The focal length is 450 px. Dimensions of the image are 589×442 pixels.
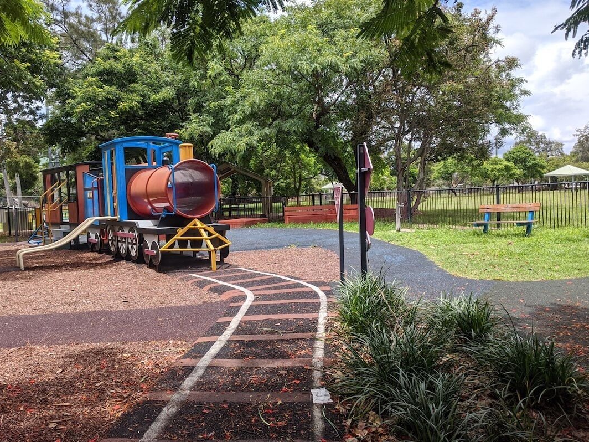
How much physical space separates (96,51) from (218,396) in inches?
1096

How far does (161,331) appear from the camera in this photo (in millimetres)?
5310

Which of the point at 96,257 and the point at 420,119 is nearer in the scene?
the point at 96,257

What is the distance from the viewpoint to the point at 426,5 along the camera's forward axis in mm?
2874

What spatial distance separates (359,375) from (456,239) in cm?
1084

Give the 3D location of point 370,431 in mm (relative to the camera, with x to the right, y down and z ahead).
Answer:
(482, 1342, 2873)

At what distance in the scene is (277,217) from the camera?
25.7 m

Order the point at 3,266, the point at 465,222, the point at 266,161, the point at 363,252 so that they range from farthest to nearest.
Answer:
the point at 266,161 > the point at 465,222 > the point at 3,266 > the point at 363,252

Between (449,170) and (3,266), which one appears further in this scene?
(449,170)

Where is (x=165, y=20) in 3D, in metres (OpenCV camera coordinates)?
(-0.84, -1.31, 2.89)

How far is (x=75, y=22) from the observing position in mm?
32345

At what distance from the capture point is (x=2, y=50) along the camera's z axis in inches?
609

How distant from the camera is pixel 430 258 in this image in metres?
10.1

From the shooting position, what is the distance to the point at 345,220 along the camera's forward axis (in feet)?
71.5

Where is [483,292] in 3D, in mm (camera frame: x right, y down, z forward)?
(2734, 1030, 6561)

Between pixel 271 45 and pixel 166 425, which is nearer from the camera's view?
pixel 166 425

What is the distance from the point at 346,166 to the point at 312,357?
24951 millimetres

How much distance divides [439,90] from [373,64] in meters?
2.96

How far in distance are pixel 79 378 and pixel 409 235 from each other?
487 inches

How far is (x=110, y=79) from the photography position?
24.1 metres

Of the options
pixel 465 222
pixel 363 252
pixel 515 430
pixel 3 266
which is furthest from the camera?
pixel 465 222

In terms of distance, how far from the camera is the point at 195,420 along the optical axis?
3010 millimetres

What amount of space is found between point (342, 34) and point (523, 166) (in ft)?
134
